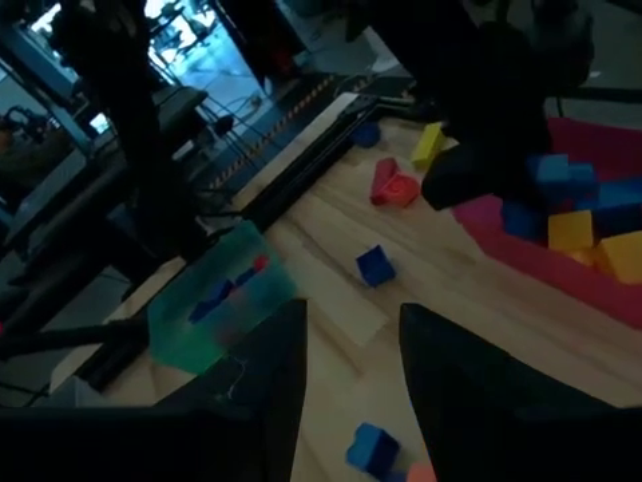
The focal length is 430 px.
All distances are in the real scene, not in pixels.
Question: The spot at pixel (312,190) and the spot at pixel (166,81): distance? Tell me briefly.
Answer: About 795 millimetres apart.

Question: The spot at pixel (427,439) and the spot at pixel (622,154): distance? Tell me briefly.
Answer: About 362 millimetres apart.

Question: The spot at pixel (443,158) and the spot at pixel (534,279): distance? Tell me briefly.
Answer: About 137 millimetres apart.

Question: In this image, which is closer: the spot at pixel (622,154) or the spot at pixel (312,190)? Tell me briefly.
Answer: Should be the spot at pixel (622,154).

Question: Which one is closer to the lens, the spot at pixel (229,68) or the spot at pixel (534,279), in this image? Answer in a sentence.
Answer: The spot at pixel (534,279) is closer.

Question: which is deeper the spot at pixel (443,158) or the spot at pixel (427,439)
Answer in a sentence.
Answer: The spot at pixel (443,158) is farther.

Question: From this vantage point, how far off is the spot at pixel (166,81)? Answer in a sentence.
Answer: It's about 1234 millimetres away.

